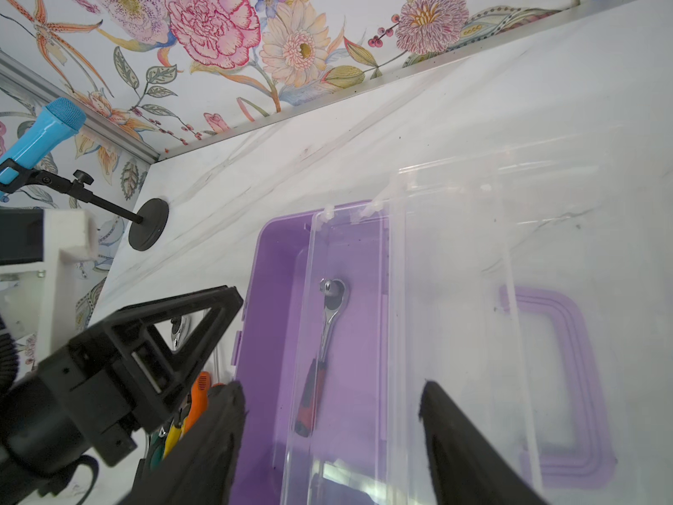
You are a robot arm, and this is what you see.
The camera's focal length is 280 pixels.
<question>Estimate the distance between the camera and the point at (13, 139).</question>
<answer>0.535 m</answer>
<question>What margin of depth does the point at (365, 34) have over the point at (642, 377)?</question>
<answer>0.183 m</answer>
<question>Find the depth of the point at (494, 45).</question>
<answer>0.354 m</answer>
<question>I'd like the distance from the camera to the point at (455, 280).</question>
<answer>0.278 m</answer>
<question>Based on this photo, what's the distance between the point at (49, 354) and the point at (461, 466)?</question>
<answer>0.210 m</answer>
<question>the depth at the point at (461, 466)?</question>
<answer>0.072 m</answer>
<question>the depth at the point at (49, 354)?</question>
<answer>0.157 m</answer>
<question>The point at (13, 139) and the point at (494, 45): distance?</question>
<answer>0.867 m</answer>
